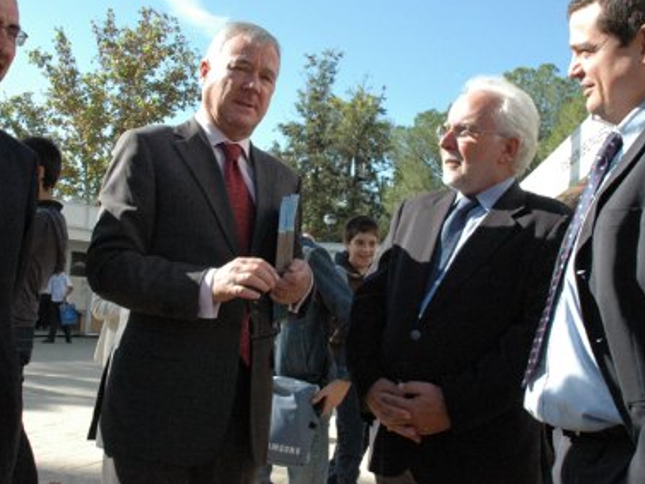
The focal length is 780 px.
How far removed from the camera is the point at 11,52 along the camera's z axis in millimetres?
2280

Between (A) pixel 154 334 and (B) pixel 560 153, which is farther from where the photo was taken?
(B) pixel 560 153

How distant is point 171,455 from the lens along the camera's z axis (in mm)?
2253

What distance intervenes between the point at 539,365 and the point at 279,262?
80 centimetres

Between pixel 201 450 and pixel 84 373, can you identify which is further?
pixel 84 373

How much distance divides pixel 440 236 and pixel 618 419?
3.57 feet

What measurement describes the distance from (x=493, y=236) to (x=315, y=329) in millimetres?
2113

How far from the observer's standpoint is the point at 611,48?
6.47 ft

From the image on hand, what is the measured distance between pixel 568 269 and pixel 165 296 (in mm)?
1068

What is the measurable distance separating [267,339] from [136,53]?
24.2 meters

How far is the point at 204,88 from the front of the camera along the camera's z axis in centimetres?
260

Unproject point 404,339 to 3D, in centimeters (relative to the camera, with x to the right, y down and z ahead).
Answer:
(27, 32, 260)

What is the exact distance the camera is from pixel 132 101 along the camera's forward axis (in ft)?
81.8

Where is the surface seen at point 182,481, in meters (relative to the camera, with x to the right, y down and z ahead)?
(-0.42, 0.71, 2.32)

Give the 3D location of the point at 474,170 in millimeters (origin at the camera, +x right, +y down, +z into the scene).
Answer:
(513, -243, 2663)

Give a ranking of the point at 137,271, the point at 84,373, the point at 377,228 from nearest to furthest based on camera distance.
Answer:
the point at 137,271, the point at 377,228, the point at 84,373

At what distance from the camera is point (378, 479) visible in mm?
2709

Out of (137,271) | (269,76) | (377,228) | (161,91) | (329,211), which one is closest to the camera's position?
(137,271)

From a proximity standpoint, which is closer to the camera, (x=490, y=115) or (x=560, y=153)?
(x=490, y=115)

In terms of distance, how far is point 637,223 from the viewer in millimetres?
1749

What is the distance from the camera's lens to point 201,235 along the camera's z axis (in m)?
2.37

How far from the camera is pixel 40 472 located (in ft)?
19.2

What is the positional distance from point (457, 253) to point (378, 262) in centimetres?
49
